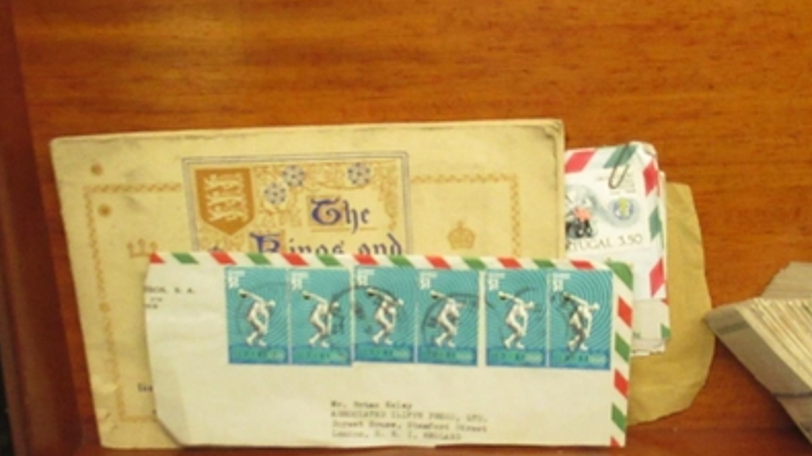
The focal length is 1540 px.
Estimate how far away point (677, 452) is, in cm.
62.0
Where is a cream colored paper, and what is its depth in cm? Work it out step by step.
Position in the image: (286, 214)
Edge pixels: (72, 263), (562, 153)
Apparent span = sqrt((562 - 72)^2 + (263 - 153)^2) = 502 px
Real span: about 19.6 cm
Distance = focal length * real span / apparent span = 1540 * 19.6 / 502 = 60.1 cm
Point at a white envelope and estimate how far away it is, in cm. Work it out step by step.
Position in the image: (387, 350)
Edge pixels: (149, 346), (625, 354)
Apparent span = sqrt((625 - 149)^2 + (354 - 346)^2) = 476 px
Real span: about 19.0 cm
Distance = focal length * real span / apparent span = 1540 * 19.0 / 476 = 61.5 cm
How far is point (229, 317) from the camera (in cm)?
60.9
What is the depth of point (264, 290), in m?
0.606
